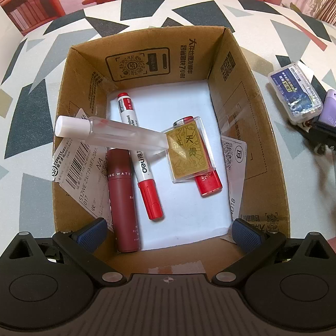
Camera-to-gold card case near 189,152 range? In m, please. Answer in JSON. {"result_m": 0.195}
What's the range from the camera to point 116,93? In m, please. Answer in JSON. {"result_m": 0.217}
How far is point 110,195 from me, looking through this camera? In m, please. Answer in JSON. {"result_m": 0.189}
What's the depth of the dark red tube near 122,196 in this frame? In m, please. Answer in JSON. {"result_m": 0.186}
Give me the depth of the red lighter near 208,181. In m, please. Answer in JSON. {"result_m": 0.192}
